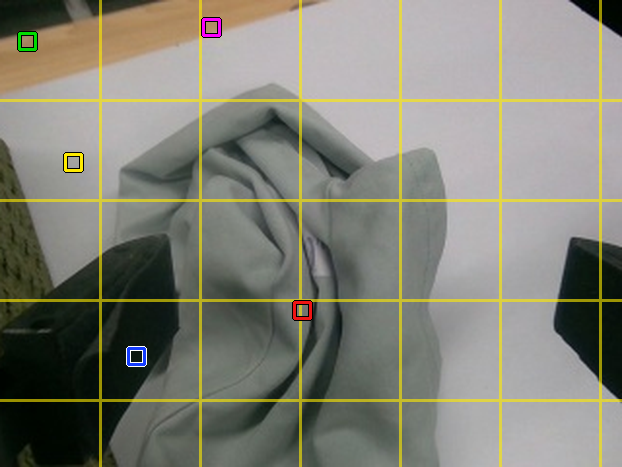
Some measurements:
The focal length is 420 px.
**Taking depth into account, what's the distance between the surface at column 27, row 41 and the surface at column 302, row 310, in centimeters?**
38.3

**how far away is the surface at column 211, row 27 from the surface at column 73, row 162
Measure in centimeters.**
19.9

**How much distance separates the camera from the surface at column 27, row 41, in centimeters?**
38.2

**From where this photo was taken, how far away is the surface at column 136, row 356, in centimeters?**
7.6

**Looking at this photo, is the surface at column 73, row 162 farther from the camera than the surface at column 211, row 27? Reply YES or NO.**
NO

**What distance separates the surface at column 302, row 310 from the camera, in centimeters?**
17.3

